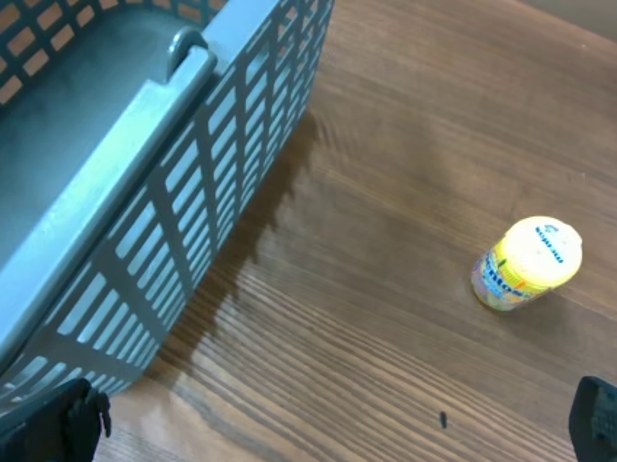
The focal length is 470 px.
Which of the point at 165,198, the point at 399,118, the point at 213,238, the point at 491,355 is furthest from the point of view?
the point at 399,118

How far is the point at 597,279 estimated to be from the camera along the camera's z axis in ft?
1.453

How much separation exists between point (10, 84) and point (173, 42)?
36.1 cm

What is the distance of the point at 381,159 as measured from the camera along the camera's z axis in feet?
1.593

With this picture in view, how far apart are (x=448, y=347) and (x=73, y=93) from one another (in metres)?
0.418

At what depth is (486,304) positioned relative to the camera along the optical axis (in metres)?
0.424

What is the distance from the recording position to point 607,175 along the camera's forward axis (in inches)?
19.58

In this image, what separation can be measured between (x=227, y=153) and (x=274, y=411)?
21.7 cm

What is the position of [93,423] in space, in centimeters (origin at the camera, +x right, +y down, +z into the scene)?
(-4.3, 3.9, 9.7)

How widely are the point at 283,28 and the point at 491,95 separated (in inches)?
13.97

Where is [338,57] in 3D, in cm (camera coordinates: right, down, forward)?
(3.5, -19.9, 54.2)

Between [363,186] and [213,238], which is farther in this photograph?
[363,186]

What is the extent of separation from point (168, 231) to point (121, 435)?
0.692 ft

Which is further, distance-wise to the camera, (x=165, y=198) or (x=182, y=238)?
(x=182, y=238)

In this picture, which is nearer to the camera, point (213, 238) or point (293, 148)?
point (213, 238)

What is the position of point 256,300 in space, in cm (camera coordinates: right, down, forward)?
(-4.4, 6.0, 41.4)

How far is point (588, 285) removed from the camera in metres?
0.439

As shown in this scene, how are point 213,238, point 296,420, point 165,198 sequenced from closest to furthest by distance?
point 165,198
point 213,238
point 296,420

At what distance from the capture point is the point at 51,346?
0.180 meters

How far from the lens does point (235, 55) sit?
16.7 cm

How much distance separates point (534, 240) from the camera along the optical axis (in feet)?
1.136

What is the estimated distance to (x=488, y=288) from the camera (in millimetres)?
398

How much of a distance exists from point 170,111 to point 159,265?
0.123 metres
